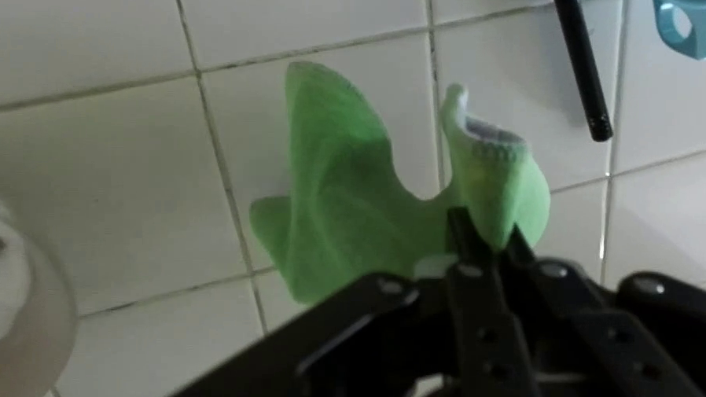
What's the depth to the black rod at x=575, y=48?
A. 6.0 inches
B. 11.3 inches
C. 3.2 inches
B.
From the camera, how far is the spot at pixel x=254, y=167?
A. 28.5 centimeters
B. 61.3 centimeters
A.
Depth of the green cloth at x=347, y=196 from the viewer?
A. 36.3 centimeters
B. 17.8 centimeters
B.
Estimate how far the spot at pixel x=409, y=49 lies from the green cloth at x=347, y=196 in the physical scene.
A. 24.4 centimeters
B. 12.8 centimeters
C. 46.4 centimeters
B.
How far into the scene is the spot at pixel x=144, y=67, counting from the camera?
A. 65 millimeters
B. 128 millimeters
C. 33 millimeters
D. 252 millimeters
D.
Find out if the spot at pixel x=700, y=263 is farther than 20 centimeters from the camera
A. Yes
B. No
A.
